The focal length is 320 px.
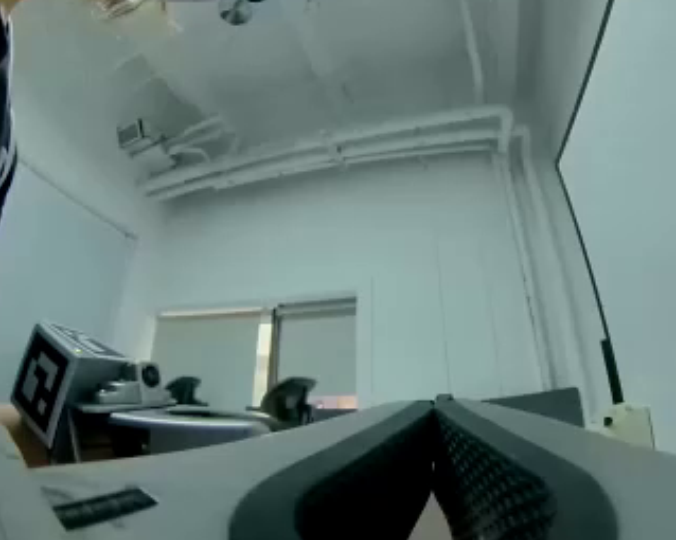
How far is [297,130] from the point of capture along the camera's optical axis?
2.945 metres

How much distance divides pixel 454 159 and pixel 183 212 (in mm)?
2651

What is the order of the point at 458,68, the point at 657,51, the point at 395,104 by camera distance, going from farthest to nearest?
1. the point at 395,104
2. the point at 458,68
3. the point at 657,51

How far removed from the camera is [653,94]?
297 millimetres

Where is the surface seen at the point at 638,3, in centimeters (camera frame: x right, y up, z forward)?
(44.7, 43.7, 25.9)

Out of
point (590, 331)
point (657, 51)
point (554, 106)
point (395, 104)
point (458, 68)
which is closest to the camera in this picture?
point (657, 51)

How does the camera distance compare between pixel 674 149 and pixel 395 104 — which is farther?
pixel 395 104

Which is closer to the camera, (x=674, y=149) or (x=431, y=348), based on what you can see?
(x=674, y=149)

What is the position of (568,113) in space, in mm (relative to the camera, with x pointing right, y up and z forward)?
(1341, 958, 1451)

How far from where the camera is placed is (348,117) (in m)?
2.644

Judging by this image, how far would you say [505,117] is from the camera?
1.705 metres

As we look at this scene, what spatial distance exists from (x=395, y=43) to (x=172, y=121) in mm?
2201

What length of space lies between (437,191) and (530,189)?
662 millimetres

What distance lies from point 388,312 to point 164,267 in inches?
88.80

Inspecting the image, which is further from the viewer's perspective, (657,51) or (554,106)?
(554,106)

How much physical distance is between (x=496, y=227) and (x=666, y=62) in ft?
5.639

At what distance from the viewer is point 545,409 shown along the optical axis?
1354 millimetres

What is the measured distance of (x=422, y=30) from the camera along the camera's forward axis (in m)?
1.946

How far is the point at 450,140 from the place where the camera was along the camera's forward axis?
201.3 centimetres

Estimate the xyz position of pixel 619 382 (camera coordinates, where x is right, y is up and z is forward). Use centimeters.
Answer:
(61.6, -28.1, 53.2)

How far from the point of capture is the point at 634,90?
0.341m

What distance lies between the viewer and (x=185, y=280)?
9.494 ft

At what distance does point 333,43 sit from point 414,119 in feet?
3.078
